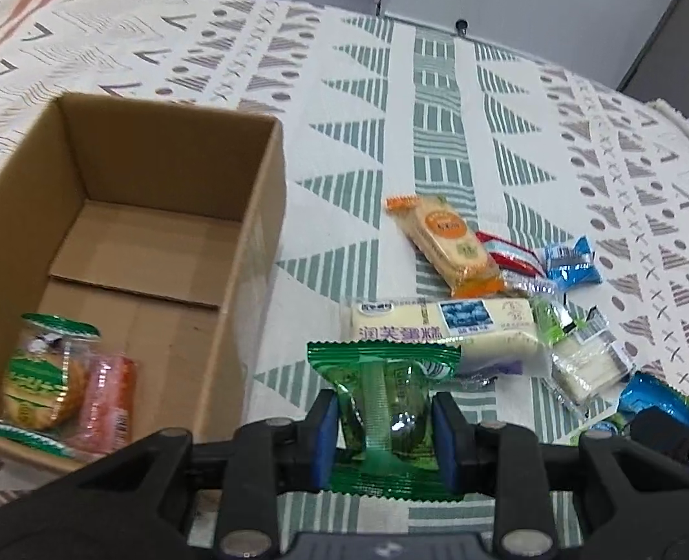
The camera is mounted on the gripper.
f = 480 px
So how far away from us is the surface at [176, 252] in this picture? (in m) 0.304 meters
what's the real distance the surface at [576, 31] to the surface at [176, 252]
(in m) 1.641 meters
From the camera's point of view, is the surface at [329, 221] more than 0.2 meters away? yes
Determine the distance from the surface at [683, 59] to the surface at [565, 287]. (in m) 1.386 meters
Find how much deeper the surface at [565, 287] is than the surface at [8, 200] in this image. (in m) 0.136 meters
I'd like to know the distance between the surface at [8, 200] and the surface at [70, 421]. (in m) 0.129 meters
